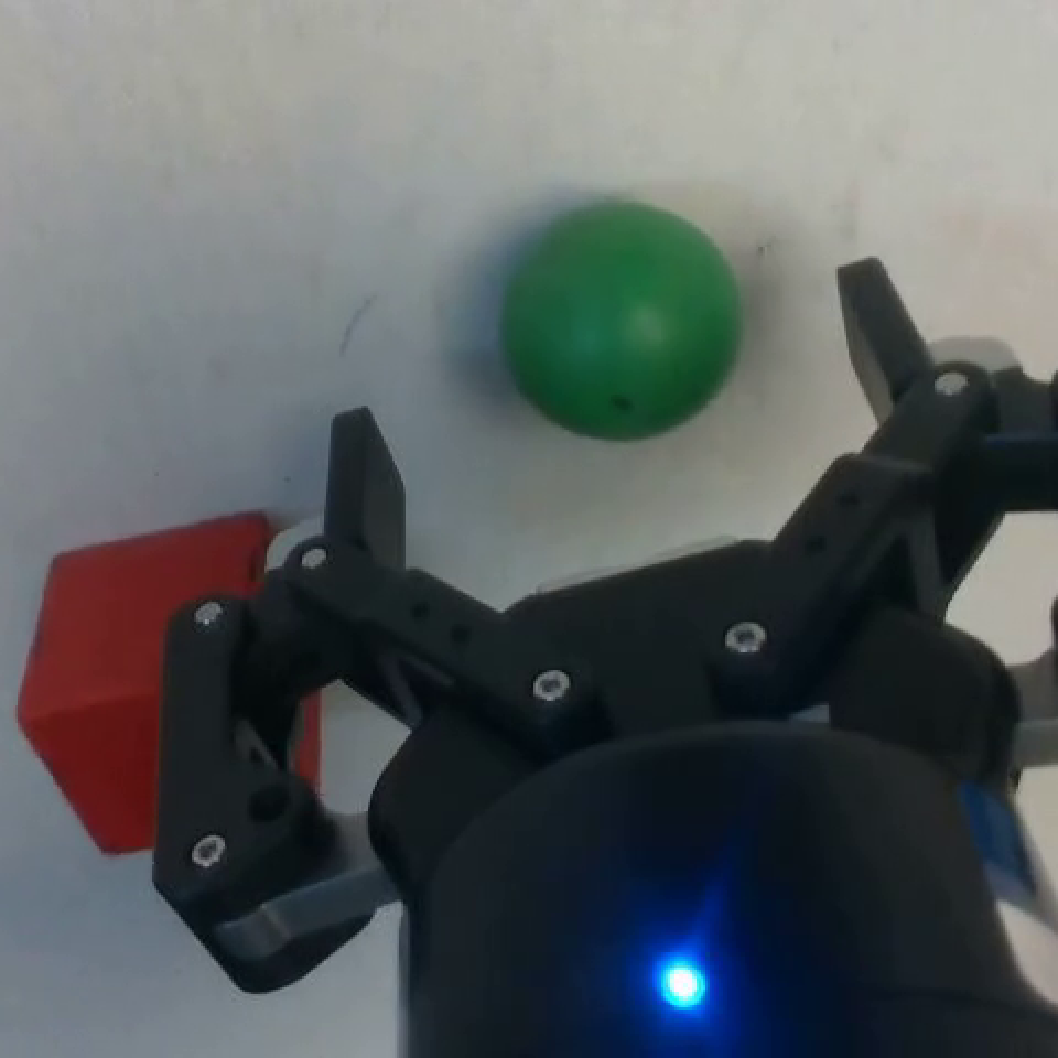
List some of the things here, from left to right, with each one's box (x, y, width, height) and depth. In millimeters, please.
red cube: [18, 514, 302, 339], 267 mm
green ball: [503, 203, 238, 236], 230 mm

